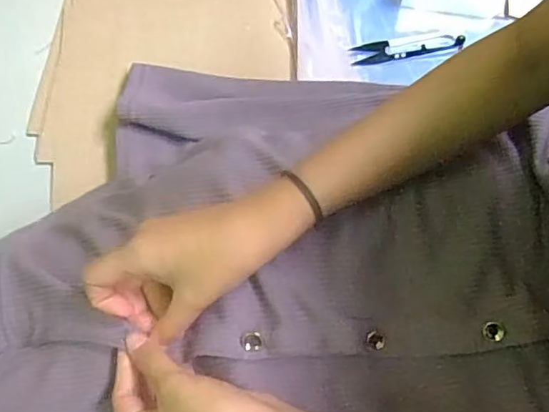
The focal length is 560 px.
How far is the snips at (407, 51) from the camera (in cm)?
59.7
